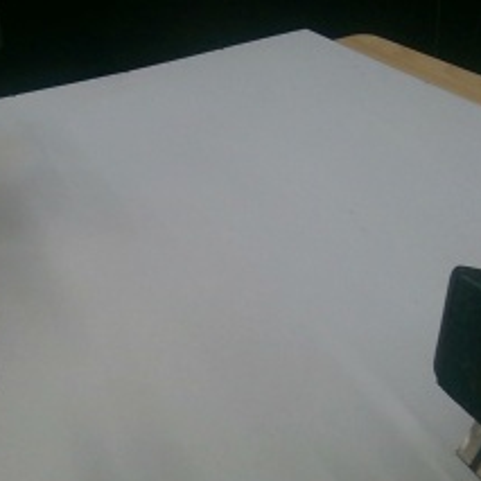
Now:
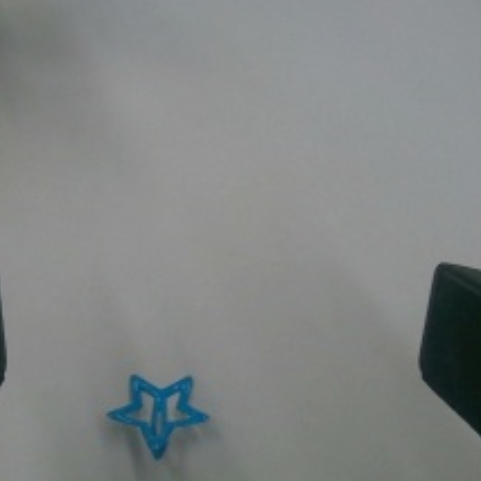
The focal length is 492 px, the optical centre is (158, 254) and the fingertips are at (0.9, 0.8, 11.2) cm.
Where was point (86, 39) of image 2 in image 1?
[37, 209]
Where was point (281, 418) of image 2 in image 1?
out of view
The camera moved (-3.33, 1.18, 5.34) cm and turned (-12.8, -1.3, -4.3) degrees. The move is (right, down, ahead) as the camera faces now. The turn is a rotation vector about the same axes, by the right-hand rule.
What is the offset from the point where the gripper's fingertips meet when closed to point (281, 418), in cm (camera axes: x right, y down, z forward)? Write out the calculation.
Same point in image 1: out of view, so can't triangulate
Depth by eye ≈ 15.8 cm
Right of the camera = (x − centre x) × depth / focal length = (281 − 158) × 15.8 / 492 = 4.0 cm
Down from the camera = (y − centre y) × depth / focal length = (418 − 254) × 15.8 / 492 = 5.3 cm
From the fingertips = (right, down, depth) − fingertips = (4.0, 5.3, 15.8) − (0.9, 0.8, 11.2) = (3.1, 4.5, 4.6) cm
Between the fingers? no
